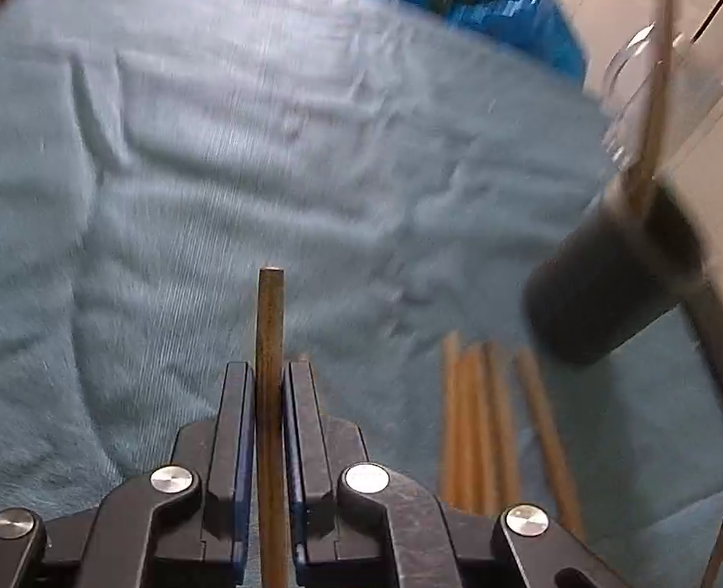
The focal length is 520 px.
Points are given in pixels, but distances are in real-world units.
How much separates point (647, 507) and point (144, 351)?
12.13 inches

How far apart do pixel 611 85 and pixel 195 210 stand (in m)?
0.806

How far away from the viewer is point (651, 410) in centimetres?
31.8

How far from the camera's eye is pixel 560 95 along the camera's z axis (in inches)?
20.75

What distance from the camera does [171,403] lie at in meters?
0.198

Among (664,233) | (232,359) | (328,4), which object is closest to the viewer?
(232,359)

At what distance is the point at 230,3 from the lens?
0.374m

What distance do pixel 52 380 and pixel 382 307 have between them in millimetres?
164

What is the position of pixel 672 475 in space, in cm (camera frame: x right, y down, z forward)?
(22.1, 12.8, 29.6)

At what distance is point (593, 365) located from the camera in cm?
31.6

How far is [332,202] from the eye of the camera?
0.968ft

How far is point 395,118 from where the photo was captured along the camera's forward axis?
0.365 meters

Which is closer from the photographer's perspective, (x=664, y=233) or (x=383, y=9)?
(x=664, y=233)

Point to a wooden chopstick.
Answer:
[273, 320]

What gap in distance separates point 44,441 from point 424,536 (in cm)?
16.2

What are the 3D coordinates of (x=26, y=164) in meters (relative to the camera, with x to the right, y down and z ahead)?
(-0.174, -0.066, 0.222)

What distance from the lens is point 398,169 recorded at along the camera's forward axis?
1.095 feet

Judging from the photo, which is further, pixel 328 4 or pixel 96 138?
pixel 328 4

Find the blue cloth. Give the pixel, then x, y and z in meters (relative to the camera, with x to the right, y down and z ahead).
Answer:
[189,202], at (-0.089, -0.047, 0.254)
